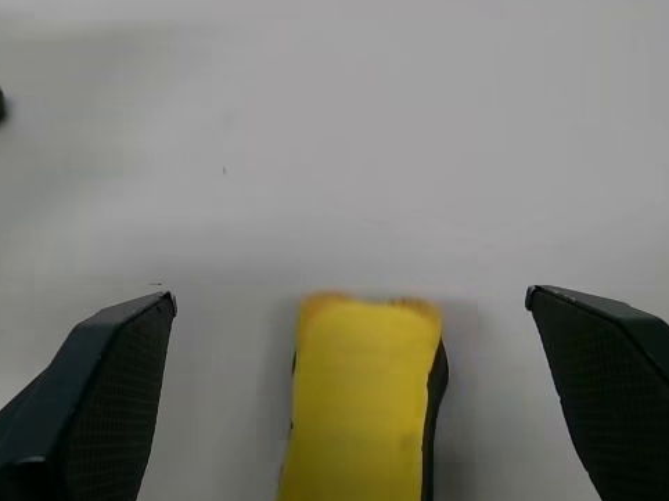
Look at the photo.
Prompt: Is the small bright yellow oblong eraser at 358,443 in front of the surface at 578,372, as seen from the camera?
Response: no

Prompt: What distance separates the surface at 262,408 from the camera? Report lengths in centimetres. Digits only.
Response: 13.3

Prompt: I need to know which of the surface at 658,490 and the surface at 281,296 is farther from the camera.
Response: surface at 281,296

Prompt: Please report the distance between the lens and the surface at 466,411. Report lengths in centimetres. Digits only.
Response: 13.2

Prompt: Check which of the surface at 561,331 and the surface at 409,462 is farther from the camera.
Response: surface at 409,462

